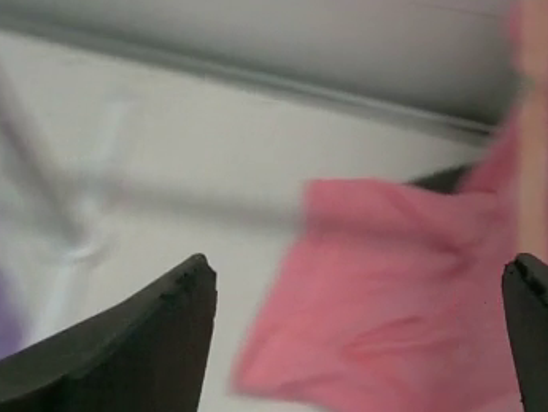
When the spot at (537, 3) and the spot at (200, 171) are compared by distance to the camera, the closer is the spot at (537, 3).
Ranking the spot at (442, 365) and the spot at (262, 155) by depth, the farther comes out as the spot at (262, 155).
The z-distance from the camera to the spot at (51, 83) is 76.6 centimeters.
From where the picture was taken, the spot at (248, 268) is about 67.3 centimeters away.
The camera sees the spot at (42, 245) at a depth of 68.3 centimeters.
